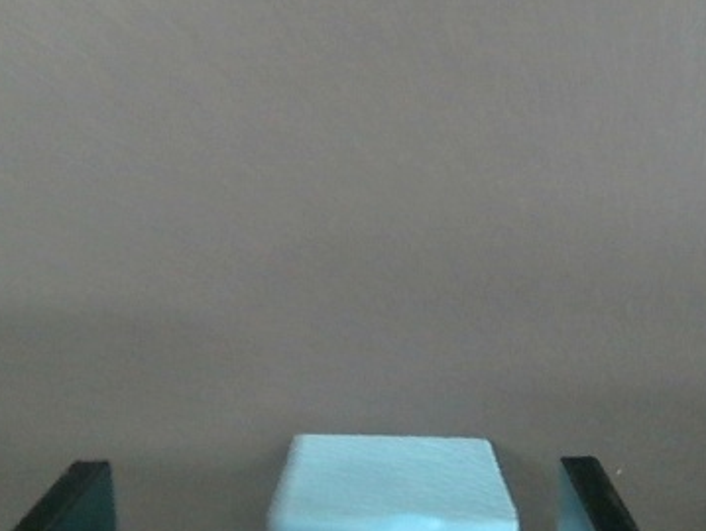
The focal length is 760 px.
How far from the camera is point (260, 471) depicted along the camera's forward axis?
0.843ft

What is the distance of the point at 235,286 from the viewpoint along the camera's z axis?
0.819 feet

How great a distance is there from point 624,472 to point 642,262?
0.231ft

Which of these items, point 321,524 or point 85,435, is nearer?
point 321,524

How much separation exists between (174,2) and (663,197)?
16.9 centimetres

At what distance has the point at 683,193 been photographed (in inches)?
9.51

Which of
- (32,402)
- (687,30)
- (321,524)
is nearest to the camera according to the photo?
(321,524)

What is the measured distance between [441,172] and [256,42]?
72 mm

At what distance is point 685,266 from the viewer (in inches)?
9.62

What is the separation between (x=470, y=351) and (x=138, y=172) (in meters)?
0.122

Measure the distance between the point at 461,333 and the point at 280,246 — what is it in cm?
6.5

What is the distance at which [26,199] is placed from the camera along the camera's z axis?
0.248m

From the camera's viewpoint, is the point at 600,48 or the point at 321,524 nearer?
the point at 321,524

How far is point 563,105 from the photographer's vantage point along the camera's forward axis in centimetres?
23.9

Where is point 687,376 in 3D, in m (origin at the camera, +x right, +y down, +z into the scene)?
(0.111, 0.037, 0.249)

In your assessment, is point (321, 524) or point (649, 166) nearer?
point (321, 524)

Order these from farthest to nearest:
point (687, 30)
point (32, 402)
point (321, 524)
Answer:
point (32, 402), point (687, 30), point (321, 524)

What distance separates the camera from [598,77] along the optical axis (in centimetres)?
23.8

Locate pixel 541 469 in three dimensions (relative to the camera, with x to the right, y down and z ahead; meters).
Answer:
(0.063, 0.067, 0.254)

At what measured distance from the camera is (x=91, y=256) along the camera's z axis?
0.250 meters

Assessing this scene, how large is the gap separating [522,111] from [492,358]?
0.266 feet

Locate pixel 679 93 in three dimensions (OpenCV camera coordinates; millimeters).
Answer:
(105, -55, 238)

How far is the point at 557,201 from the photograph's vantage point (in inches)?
9.57
